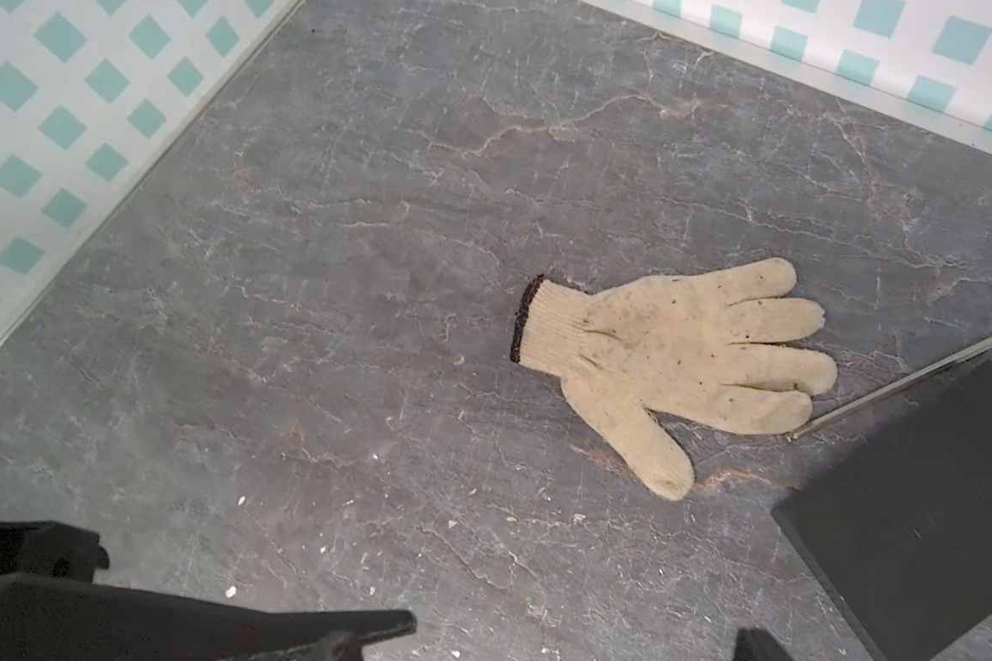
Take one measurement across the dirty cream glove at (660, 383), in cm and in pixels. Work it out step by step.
True size ≈ 18.6 cm
Opposite edges: (562, 391), (837, 370)
Size in the image = √((837 - 562)² + (391 - 370)²) = 276 px
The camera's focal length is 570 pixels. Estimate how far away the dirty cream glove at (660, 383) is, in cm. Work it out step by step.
Distance = focal length × true size / size in the image = 570 × 18.6 / 276 = 38.4 cm
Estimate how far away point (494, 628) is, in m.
0.371
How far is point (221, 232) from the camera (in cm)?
52.4
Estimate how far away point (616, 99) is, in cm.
49.8
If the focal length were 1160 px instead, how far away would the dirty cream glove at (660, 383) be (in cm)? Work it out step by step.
Distance = focal length × true size / size in the image = 1160 × 18.6 / 276 = 78.2 cm
